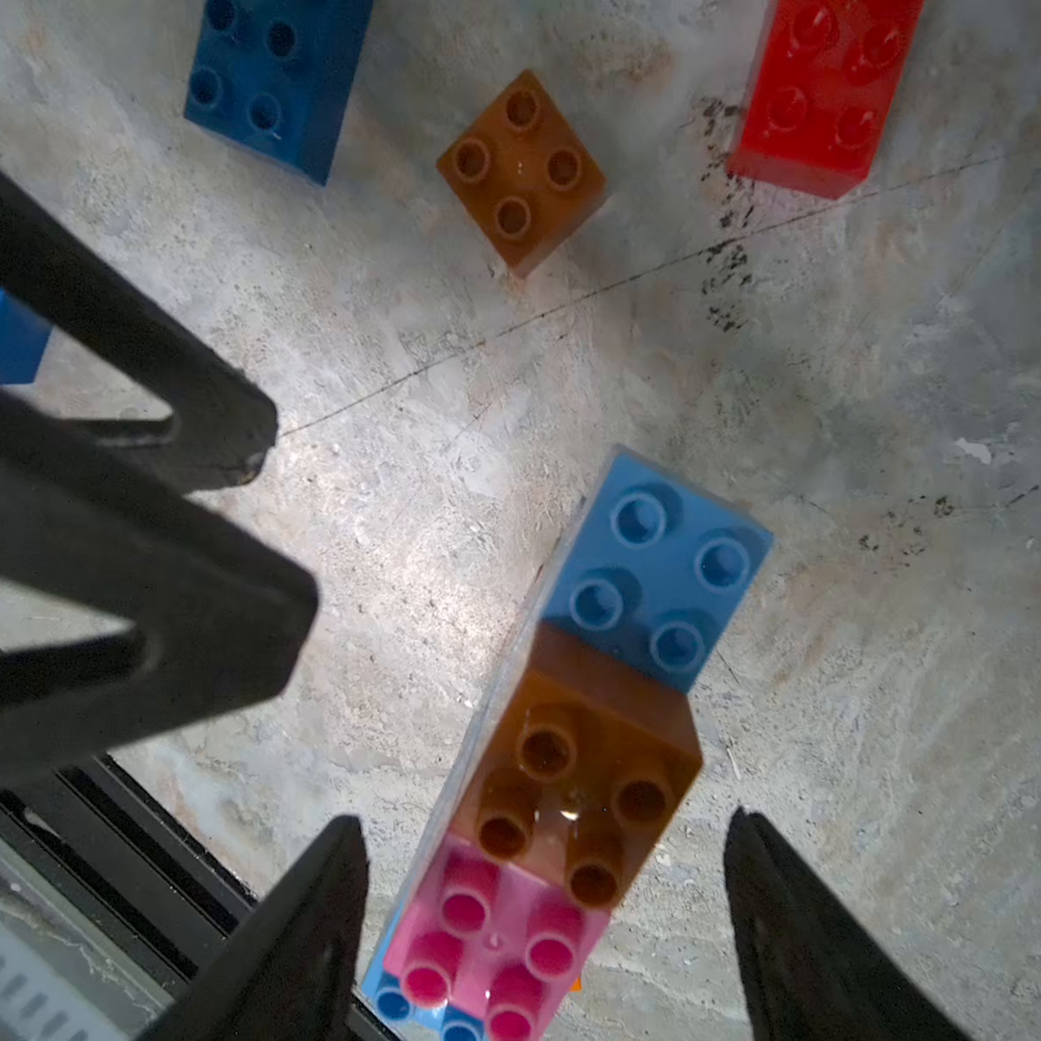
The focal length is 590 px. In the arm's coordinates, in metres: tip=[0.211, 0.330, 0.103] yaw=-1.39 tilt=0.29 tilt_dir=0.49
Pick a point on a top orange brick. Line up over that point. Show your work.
Top orange brick: pixel (520, 171)
Going straight down, the gripper lands at: (531, 849)
Error right in the image ≈ -0.011 m
Error up in the image ≈ 0.119 m
Image right, in the arm's axes = (cos(yaw), sin(yaw)) = (cos(-1.39), sin(-1.39)) = (0.180, -0.984)
Image up, in the arm's axes = (-sin(yaw), cos(yaw)) = (0.984, 0.180)
Move = error right × image right + error up × image up = -0.011 × (0.180, -0.984) + 0.119 × (0.984, 0.180) = (0.115, 0.032) m
Target = tip + move = (0.211, 0.330) + (0.115, 0.032) = (0.326, 0.362) m
Distance to move = √(0.115² + 0.032²) = 0.119 m
Lined up before moving (within 0.02 m)? 0.119 ≥ 0.02, so no
